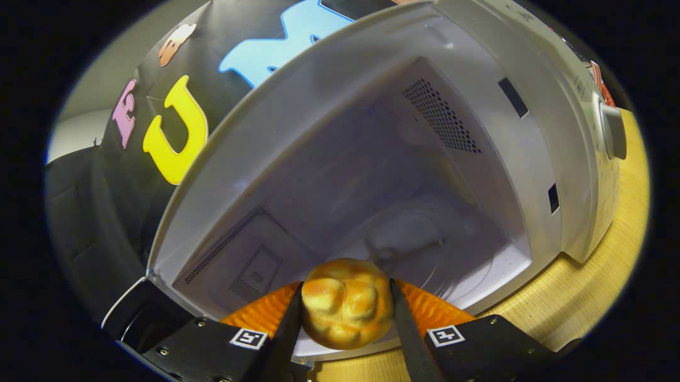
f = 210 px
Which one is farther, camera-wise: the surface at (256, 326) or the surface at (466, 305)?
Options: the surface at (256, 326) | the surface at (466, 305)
the surface at (466, 305)
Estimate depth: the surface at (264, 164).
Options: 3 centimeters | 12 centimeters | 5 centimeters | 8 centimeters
8 centimeters
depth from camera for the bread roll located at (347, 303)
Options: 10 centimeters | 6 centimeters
10 centimeters
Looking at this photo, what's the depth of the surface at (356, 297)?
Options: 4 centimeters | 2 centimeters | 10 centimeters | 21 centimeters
10 centimeters
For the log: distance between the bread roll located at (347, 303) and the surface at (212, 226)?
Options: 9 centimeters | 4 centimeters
9 centimeters
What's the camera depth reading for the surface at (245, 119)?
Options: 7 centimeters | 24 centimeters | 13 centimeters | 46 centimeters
7 centimeters
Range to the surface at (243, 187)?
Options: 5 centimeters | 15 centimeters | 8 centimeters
8 centimeters
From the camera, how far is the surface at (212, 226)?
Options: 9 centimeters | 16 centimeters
9 centimeters
